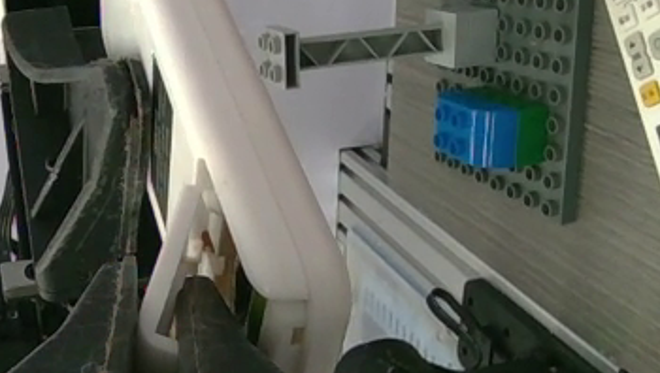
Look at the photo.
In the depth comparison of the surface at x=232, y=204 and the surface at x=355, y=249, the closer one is the surface at x=232, y=204.
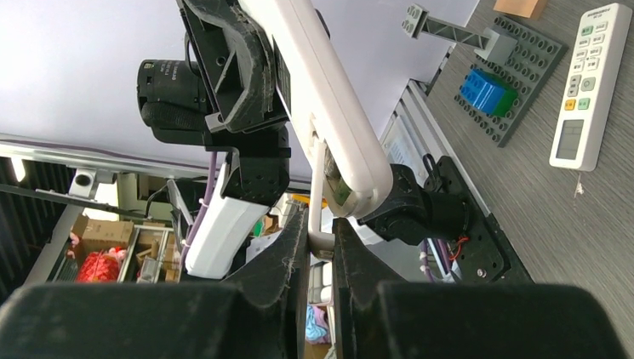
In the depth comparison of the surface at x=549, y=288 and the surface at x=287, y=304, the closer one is the surface at x=549, y=288.
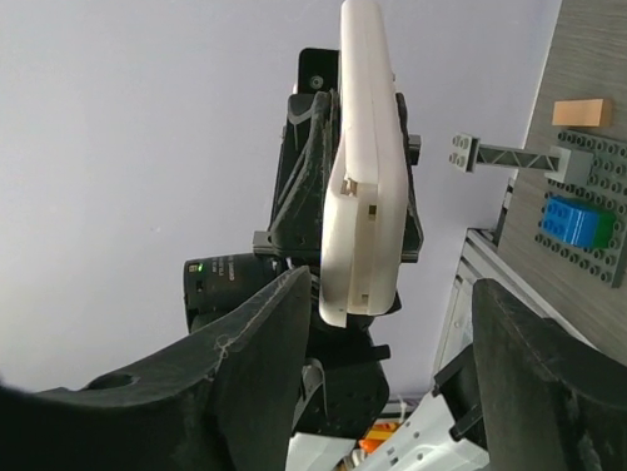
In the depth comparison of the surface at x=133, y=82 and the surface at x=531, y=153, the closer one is the surface at x=531, y=153.
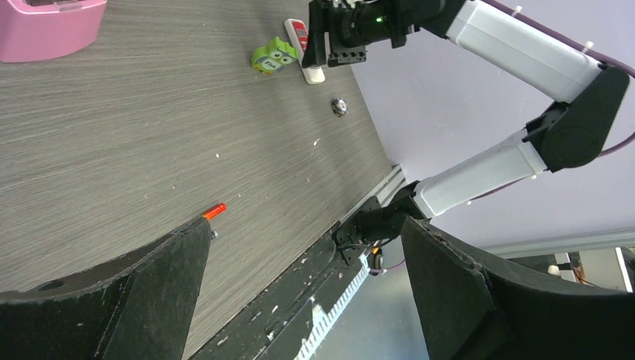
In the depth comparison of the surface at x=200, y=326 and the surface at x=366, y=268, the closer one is the surface at x=200, y=326.
